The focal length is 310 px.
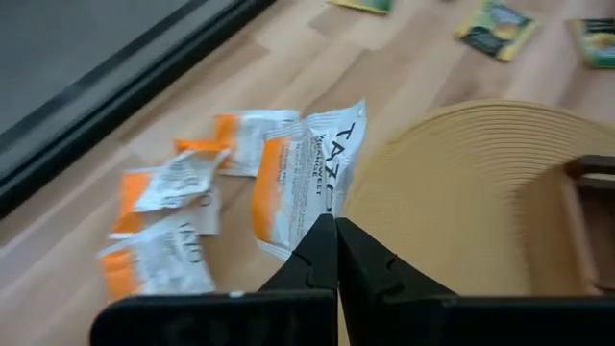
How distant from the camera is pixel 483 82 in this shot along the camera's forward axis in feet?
1.046

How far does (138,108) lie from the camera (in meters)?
0.303

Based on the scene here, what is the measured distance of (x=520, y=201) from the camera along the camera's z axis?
26.4 centimetres

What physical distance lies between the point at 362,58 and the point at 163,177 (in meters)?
0.231

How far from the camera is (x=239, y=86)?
0.317 metres

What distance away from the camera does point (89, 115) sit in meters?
0.289

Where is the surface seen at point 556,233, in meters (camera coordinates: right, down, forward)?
(0.175, 0.040, 0.219)

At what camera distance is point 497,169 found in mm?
276

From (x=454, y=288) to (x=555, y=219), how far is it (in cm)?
8.7

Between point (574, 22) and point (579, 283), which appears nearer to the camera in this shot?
point (579, 283)

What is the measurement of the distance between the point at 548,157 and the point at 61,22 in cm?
56.6

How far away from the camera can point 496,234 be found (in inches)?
9.93

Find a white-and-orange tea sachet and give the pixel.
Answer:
[307,178]

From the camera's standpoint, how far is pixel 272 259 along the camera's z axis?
9.67 inches

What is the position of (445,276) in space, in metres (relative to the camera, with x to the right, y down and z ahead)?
(0.104, 0.077, 0.239)

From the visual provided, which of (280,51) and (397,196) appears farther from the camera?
(280,51)

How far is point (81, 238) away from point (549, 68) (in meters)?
0.475
